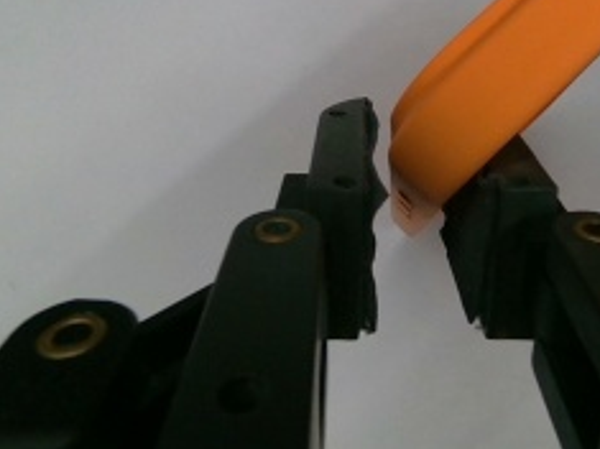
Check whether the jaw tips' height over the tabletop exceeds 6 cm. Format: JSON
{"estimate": true}
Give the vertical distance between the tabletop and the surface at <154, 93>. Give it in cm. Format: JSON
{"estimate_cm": 0.0}
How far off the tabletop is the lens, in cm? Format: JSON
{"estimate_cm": 23.7}
